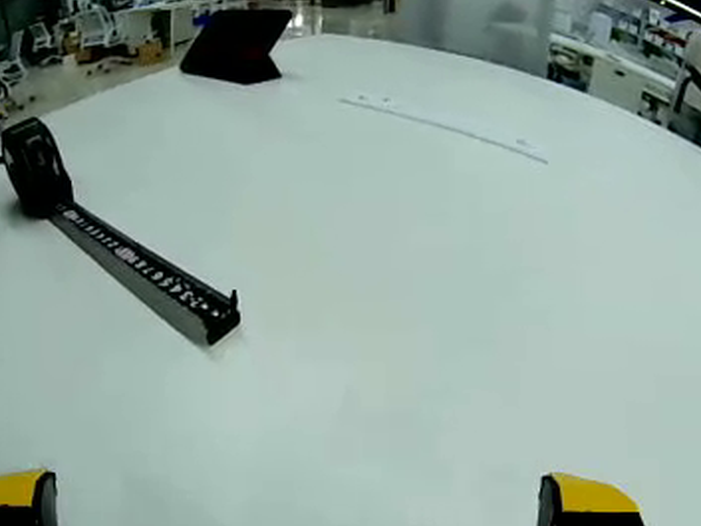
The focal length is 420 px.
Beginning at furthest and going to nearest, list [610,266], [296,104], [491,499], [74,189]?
[296,104], [74,189], [610,266], [491,499]

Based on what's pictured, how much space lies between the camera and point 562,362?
0.214m

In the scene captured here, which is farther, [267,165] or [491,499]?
[267,165]

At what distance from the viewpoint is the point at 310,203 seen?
32.4 cm

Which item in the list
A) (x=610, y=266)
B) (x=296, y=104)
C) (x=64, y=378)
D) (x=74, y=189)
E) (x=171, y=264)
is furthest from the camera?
(x=296, y=104)

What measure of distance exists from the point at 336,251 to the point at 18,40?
576.0 cm

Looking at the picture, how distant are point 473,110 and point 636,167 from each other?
236mm

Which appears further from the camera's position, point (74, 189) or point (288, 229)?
point (74, 189)

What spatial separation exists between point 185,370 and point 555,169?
1.303 feet

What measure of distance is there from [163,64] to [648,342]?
14.586ft

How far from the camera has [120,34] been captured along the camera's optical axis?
3.689 meters

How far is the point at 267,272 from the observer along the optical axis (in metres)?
0.260

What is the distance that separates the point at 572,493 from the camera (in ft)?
0.289

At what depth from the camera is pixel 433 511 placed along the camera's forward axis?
0.151 meters

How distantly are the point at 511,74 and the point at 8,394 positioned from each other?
0.904 meters

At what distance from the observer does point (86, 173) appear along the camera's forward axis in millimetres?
366

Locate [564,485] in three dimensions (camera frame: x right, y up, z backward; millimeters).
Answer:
(60, -59, -92)

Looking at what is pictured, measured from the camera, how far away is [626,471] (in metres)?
0.159

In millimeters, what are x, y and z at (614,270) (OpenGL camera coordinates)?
(205, -5, -279)

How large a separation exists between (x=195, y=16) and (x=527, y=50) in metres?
4.284

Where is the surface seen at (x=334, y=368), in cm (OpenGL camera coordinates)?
(-0.7, -5.3, -20.7)

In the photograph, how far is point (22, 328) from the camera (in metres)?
0.208

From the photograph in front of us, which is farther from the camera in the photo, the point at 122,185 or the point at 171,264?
the point at 122,185
